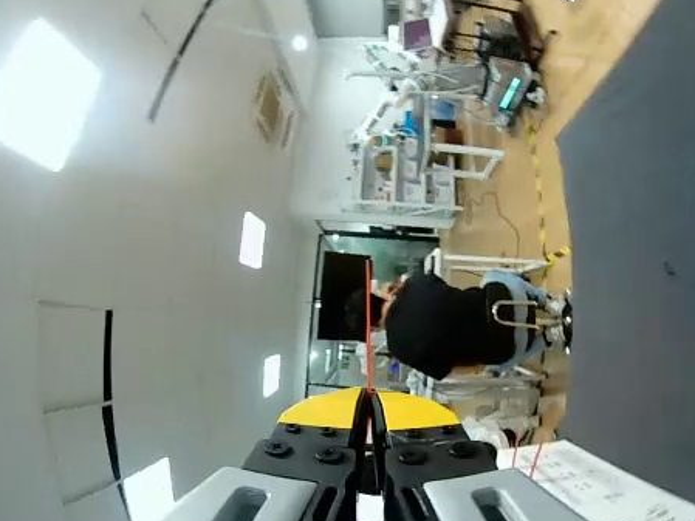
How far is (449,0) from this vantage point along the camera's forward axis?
141.1cm

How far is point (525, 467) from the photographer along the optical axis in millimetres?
275

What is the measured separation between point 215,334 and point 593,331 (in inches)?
126.85

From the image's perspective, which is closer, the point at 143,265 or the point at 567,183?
the point at 567,183

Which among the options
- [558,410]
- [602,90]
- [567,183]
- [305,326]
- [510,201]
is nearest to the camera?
[602,90]

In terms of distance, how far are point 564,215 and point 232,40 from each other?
10.566 feet

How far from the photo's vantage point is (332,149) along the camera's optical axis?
4909 millimetres

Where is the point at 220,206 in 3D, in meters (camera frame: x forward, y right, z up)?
(2.935, -1.221, 0.507)

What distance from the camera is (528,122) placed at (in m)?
2.023

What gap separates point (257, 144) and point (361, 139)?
1.641 meters

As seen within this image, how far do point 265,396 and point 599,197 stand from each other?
15.795 feet

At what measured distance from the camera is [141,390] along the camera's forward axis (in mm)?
1857

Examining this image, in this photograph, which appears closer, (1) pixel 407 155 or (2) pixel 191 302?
(2) pixel 191 302

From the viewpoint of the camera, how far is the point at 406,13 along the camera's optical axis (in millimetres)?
4172

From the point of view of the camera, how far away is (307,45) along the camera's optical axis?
4538mm

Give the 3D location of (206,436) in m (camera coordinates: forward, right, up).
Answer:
(2.735, -1.448, -1.780)

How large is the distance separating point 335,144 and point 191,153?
2952 mm

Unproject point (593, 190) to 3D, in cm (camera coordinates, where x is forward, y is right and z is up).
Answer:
(34.0, 32.9, 9.2)

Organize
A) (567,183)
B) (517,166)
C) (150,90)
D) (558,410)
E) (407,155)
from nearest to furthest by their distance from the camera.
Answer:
(567,183)
(558,410)
(150,90)
(517,166)
(407,155)

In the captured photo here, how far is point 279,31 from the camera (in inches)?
134.05

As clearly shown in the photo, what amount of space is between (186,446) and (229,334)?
132.7cm

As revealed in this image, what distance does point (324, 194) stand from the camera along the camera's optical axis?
4.917 metres

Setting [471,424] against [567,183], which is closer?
[567,183]
